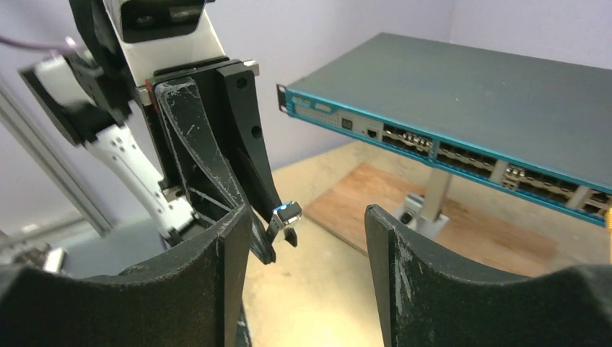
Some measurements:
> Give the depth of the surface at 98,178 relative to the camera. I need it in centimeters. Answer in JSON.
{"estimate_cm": 73.2}
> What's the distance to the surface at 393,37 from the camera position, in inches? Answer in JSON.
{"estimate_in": 22.2}
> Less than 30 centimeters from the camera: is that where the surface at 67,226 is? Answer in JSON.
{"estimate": false}
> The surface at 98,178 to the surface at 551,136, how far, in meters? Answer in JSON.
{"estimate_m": 0.857}
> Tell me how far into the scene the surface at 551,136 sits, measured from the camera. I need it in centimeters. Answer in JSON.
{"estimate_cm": 31.9}
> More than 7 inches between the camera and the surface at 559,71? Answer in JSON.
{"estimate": true}
